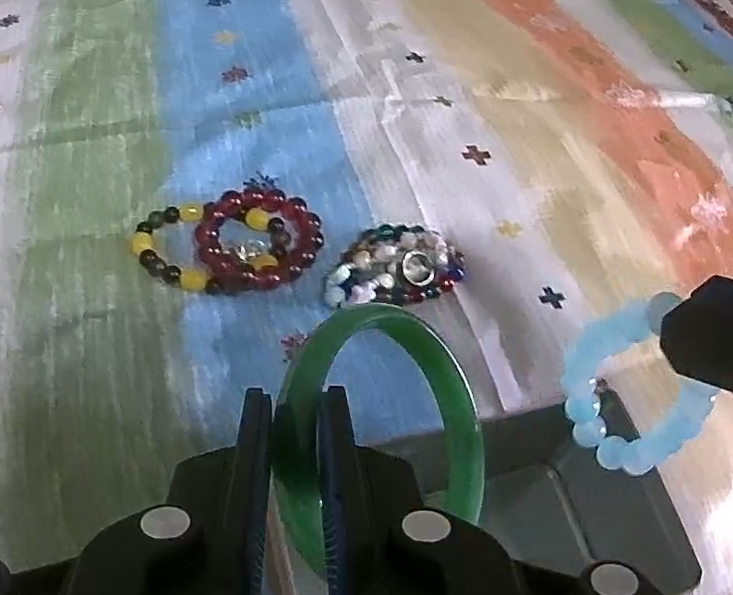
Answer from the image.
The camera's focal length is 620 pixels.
What's the camera's distance to point (405, 244)?
34.0 cm

Can you tell me whether point (442, 254) or point (652, 193) is closer to the camera?
Point (442, 254)

Straight-line distance, point (652, 193) to point (382, 175)?
20.3 cm

If I'm looking through this camera, how far away is point (232, 4)?
47.6 cm

What's the range from the camera to point (80, 197)?
33.3 cm

Checking: how far is point (291, 93) from point (232, 4)?
14.0 cm

does the camera sit more than 70 cm from point (291, 93)
Nope

